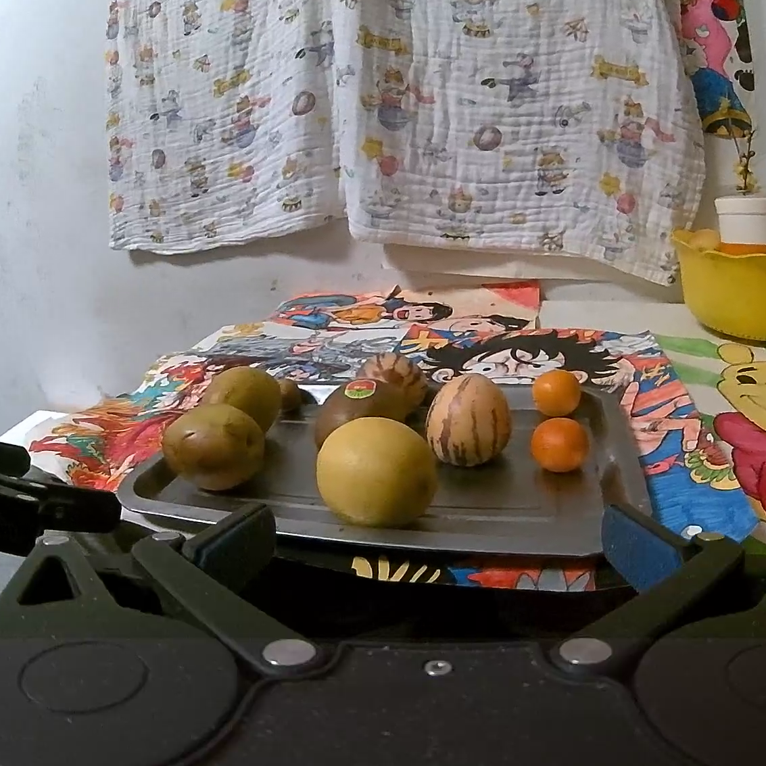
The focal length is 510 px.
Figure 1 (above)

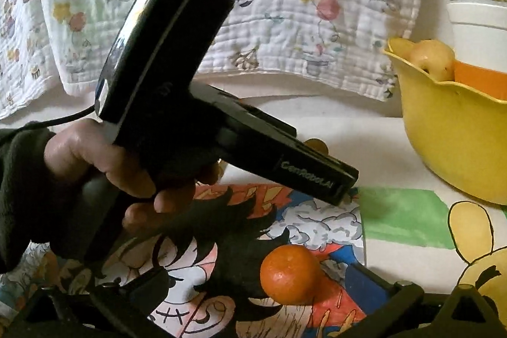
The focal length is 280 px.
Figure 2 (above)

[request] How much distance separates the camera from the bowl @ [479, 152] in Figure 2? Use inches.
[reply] 5.7 inches
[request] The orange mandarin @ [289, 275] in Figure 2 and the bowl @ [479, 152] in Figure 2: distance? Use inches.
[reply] 6.0 inches
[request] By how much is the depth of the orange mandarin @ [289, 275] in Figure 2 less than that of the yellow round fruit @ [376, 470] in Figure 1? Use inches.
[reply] 3.3 inches
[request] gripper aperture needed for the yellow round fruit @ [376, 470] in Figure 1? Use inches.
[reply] 2.3 inches
